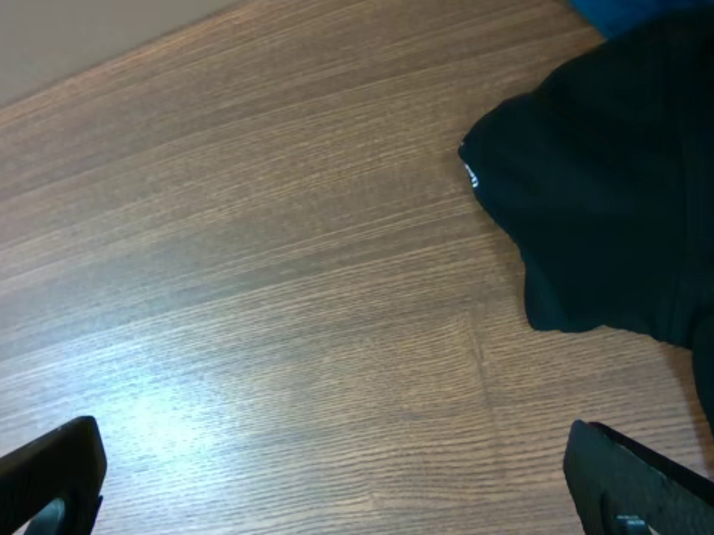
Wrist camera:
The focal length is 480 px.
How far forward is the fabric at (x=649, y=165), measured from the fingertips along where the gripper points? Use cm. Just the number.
18.6
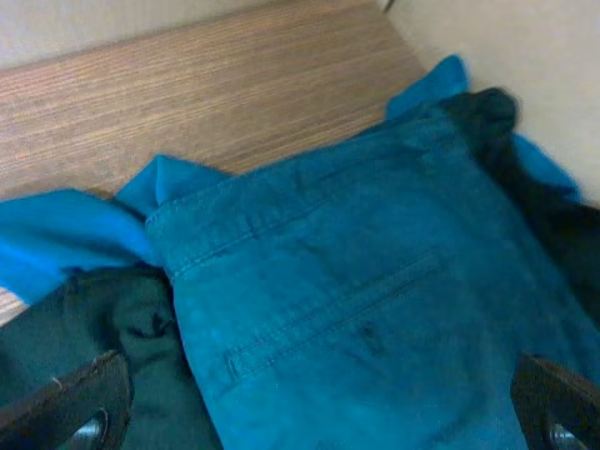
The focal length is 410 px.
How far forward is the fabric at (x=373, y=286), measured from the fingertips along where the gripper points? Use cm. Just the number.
12.5
